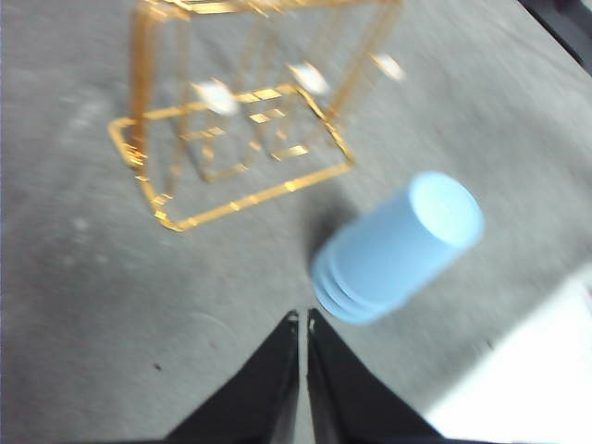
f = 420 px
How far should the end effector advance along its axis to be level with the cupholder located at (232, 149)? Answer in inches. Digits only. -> 13.4
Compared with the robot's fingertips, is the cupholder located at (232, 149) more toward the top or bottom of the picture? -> top
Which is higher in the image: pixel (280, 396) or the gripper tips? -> the gripper tips
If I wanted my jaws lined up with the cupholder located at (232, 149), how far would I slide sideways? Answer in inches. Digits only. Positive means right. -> -3.0
